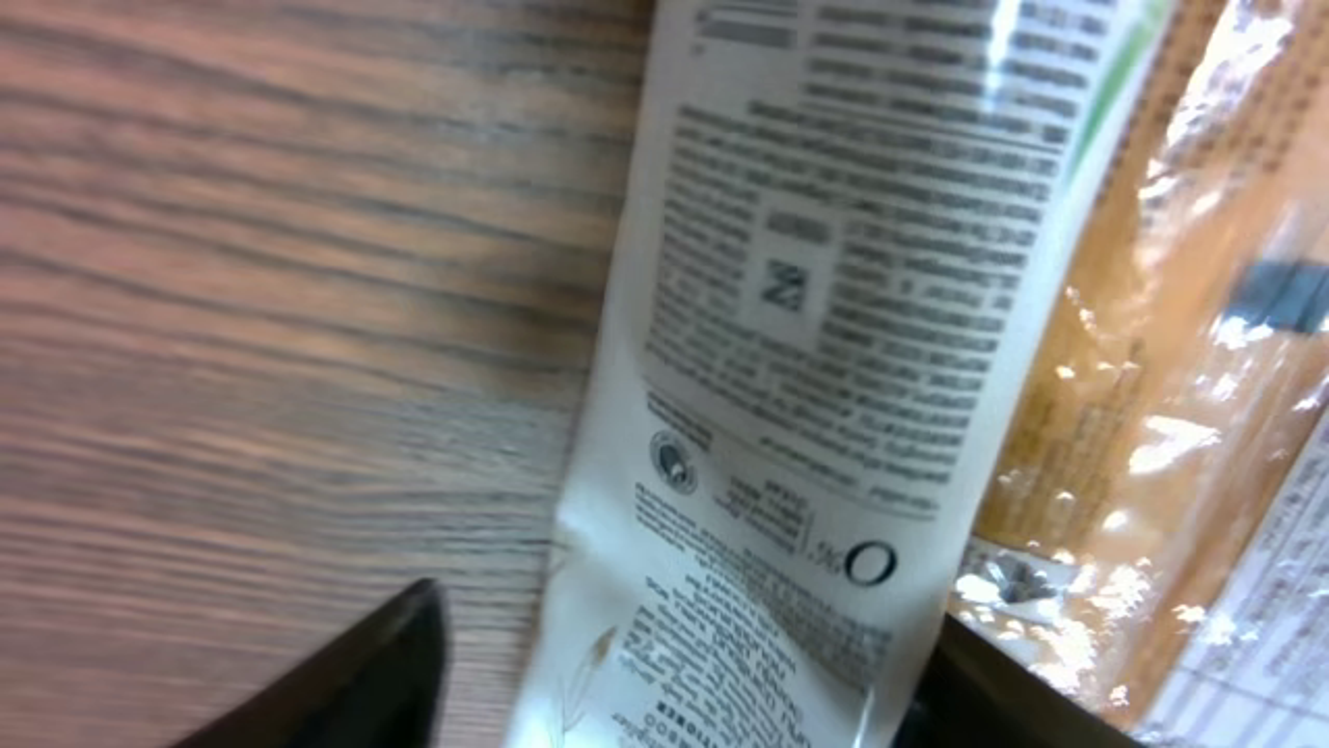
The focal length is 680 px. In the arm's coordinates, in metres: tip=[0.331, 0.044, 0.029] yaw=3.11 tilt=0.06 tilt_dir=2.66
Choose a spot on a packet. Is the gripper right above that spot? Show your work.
Packet: pixel (1118, 551)
Going straight down, the gripper lands at: (648, 474)
Gap right in the image ~ 0.064 m
Gap up in the image ~ 0.010 m (as if seen from straight overhead; perspective puts the point's pixel below the landing spot)
Image right, in the arm's axes = (cos(yaw), sin(yaw)) = (cos(3.11), sin(3.11)) = (-1.000, 0.032)
Image up, in the arm's axes = (-sin(yaw), cos(yaw)) = (-0.032, -1.000)
Move = gap right * image right + gap up * image up = 0.064 * (-1.000, 0.032) + 0.010 * (-0.032, -1.000) = (-0.064, -0.008) m
Target = tip + move = (0.331, 0.044) + (-0.064, -0.008) = (0.267, 0.036) m
Length of the move = sqrt((-0.064)**2 + (-0.008)**2) = 0.064 m
Lined up (within 0.02 m)? 0.064 >= 0.02, so no
